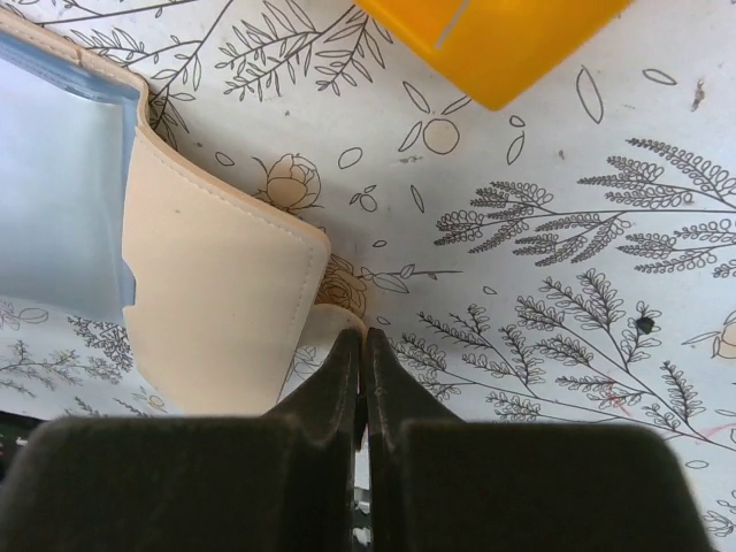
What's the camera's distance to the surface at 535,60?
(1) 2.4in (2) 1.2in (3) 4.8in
(1)
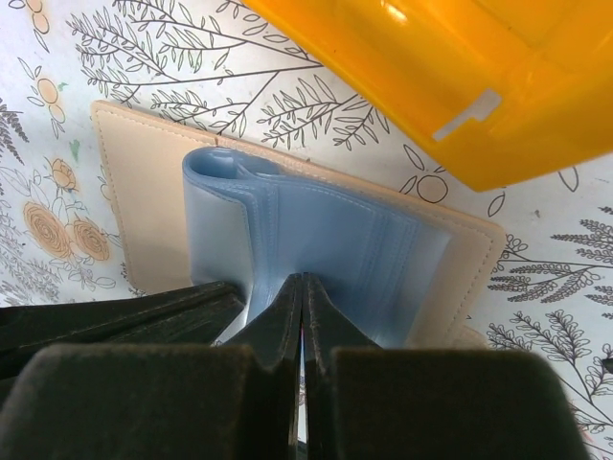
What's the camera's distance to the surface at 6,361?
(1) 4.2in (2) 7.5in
(1)
